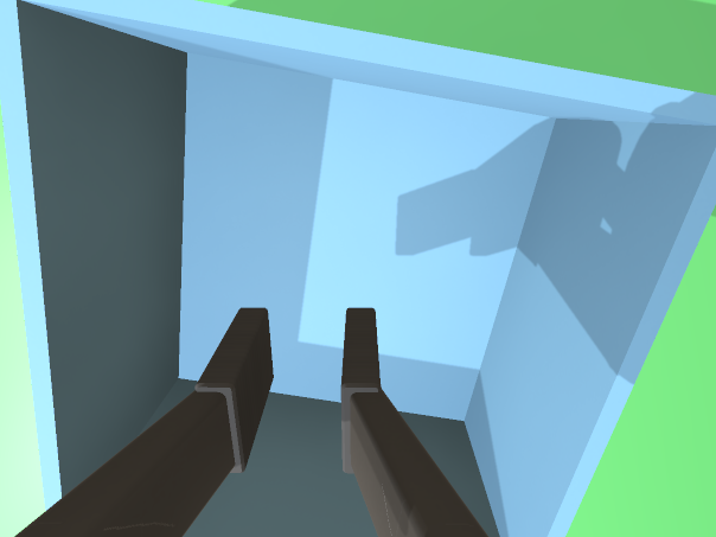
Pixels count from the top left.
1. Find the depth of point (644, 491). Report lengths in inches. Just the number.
7.5
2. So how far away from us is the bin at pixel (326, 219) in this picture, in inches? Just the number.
5.9
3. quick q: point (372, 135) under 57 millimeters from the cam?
no
